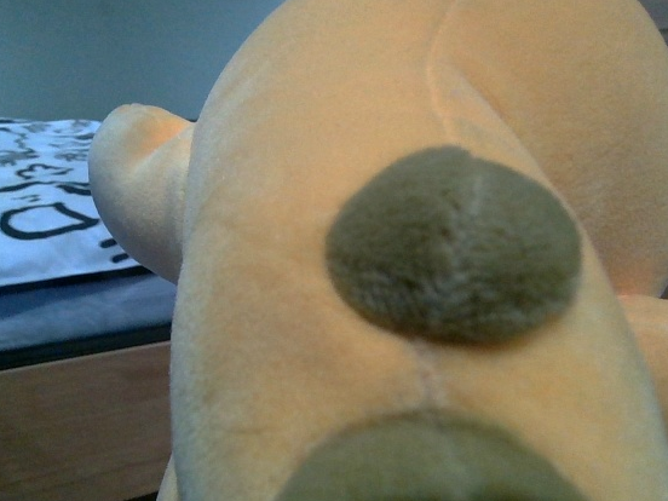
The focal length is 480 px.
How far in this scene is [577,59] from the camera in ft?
0.293

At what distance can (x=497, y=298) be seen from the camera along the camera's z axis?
6.6 centimetres

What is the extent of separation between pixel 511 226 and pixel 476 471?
33 millimetres

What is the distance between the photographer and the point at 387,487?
0.060 meters

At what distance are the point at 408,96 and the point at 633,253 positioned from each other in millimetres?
60

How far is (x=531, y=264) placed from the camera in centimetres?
6.7

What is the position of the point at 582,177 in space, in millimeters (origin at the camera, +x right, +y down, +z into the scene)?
(46, -14, 91)

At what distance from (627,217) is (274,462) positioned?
0.080 m

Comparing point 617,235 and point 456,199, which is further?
point 617,235

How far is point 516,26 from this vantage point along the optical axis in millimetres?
88

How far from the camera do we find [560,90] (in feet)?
0.291

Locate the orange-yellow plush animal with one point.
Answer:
(301, 289)

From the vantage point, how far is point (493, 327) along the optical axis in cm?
6.6

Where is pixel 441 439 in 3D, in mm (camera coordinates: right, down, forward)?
(14, 25, 62)

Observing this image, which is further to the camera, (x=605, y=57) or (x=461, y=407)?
(x=605, y=57)

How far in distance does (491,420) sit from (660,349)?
4.1cm

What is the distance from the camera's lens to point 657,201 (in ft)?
0.314
